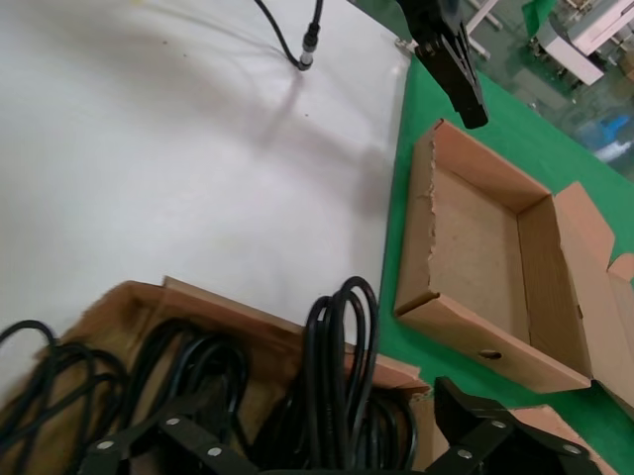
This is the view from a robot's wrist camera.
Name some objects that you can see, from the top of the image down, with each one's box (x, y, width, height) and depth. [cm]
- cardboard box: [395, 122, 239, 284]; 43.8 cm
- cardboard box: [28, 278, 402, 197]; 23.7 cm
- coiled black cable: [118, 319, 132, 134]; 22.8 cm
- coiled black cable: [0, 321, 128, 154]; 19.8 cm
- cardboard box: [419, 400, 198, 75]; 26.3 cm

